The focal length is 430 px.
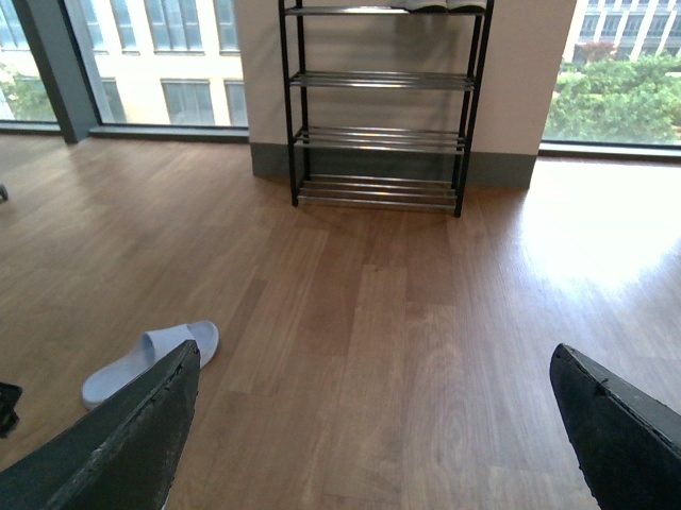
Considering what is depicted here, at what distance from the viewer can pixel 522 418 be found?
66.1 cm

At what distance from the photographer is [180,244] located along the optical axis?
108.6cm

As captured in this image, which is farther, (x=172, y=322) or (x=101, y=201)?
(x=101, y=201)

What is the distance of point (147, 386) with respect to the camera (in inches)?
3.16

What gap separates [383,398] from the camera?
2.279 ft

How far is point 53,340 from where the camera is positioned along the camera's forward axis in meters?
0.804

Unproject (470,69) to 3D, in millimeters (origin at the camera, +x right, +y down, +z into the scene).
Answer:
(347, -510, 1126)

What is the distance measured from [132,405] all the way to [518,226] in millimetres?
1226

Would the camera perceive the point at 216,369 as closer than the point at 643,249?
Yes

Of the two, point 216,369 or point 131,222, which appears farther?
point 131,222

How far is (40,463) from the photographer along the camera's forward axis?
0.064m

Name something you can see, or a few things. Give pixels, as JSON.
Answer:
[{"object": "shoe rack", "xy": [382, 101]}]

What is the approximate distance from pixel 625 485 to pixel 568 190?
1472 millimetres

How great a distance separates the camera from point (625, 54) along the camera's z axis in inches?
54.06

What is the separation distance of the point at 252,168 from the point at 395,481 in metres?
1.102

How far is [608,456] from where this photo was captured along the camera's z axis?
81 mm

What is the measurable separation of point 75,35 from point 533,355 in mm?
1883

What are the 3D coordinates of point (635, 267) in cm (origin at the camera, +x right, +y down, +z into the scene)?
(71.0, 1.7, 101.0)
